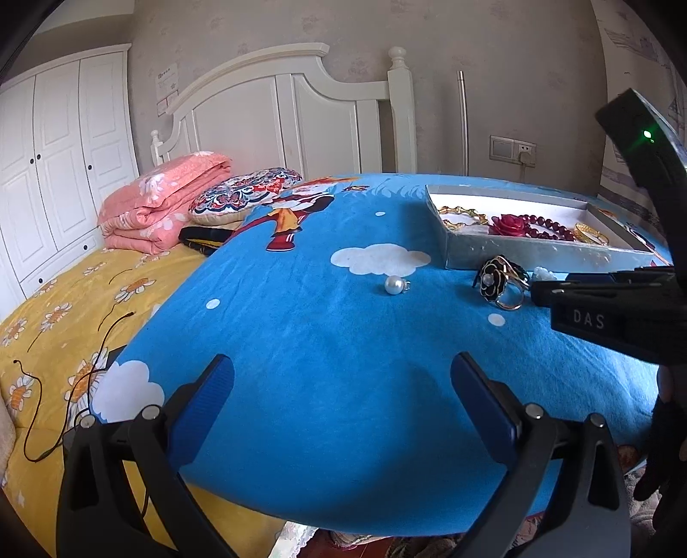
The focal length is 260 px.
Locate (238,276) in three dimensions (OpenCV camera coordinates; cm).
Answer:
(-9.9, -0.6, 23.9)

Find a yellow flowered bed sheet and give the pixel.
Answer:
[56,326]

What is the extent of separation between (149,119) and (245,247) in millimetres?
1895

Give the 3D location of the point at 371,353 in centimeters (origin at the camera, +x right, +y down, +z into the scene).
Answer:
(1.6, 4.1, 14.9)

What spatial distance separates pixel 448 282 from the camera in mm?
199

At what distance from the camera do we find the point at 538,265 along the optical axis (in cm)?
19.1

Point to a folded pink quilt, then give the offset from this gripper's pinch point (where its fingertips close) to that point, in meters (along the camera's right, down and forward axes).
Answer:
(163, 201), offset (-0.664, -0.335, 0.659)

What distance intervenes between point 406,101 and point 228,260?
0.787m

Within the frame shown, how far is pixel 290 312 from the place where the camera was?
7.38 inches

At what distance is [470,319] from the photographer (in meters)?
0.160

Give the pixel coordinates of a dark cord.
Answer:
(68, 400)

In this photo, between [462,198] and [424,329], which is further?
[462,198]

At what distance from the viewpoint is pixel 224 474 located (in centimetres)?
8.9

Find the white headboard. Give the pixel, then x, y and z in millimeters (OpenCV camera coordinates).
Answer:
(275, 112), at (-276, -697, 897)

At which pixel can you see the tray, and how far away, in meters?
[531,253], 0.186 meters

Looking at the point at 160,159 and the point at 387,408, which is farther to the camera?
the point at 160,159

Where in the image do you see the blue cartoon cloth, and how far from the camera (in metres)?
(322, 364), 0.145 metres

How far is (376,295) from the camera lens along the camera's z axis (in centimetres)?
19.5

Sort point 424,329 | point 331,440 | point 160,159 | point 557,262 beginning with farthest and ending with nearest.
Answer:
point 160,159 → point 557,262 → point 424,329 → point 331,440

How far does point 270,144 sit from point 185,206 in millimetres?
436

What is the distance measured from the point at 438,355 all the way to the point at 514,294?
91 millimetres

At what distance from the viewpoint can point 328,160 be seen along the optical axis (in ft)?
3.080

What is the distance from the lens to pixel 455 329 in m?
0.155
